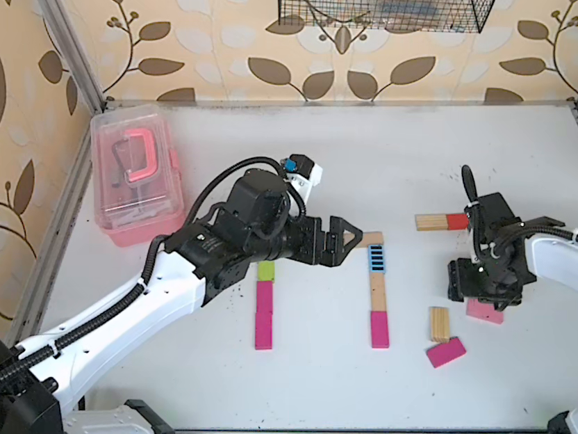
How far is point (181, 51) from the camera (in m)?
1.149
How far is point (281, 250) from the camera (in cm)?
67.4
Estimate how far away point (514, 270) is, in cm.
69.4
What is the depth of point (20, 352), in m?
0.437
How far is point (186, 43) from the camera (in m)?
1.136
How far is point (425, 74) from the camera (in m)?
1.207
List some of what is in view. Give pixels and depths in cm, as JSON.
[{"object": "natural wood block upright", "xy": [377, 280], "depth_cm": 93.5}, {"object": "blue striped block", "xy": [378, 257], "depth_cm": 95.6}, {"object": "pink plastic storage box", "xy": [138, 190], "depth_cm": 96.9}, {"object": "small natural wood block", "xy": [438, 316], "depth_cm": 88.6}]
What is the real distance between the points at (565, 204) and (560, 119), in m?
0.259
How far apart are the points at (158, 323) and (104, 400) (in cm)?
41.6
